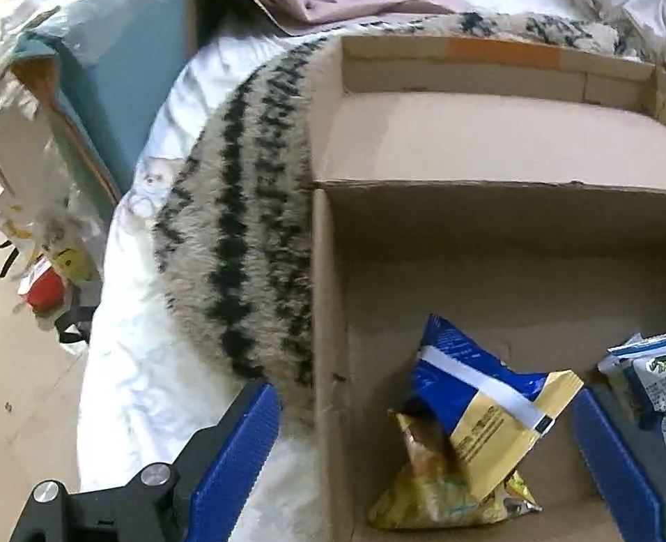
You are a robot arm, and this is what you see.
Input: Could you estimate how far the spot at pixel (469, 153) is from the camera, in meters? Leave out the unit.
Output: 0.211
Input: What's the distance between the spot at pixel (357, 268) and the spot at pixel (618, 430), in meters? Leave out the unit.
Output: 0.220
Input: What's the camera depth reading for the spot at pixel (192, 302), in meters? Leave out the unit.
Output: 0.264
